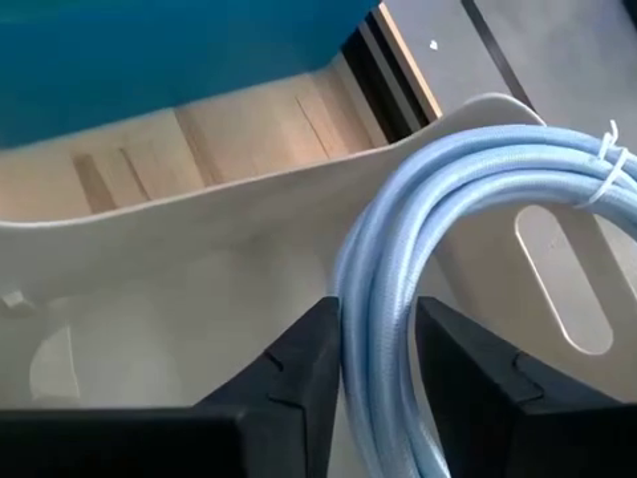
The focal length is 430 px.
Q1. Which one is closer up, the spot at pixel x=429, y=361 or the spot at pixel x=629, y=113?
A1. spot at pixel x=429, y=361

Q2. Depth estimate for the spot at pixel x=418, y=247, please. Report lengths in m.
A2. 0.103

Q3. Work out which of the spot at pixel x=140, y=116 and the spot at pixel x=496, y=436 is closer to the camera.
A3. spot at pixel x=496, y=436

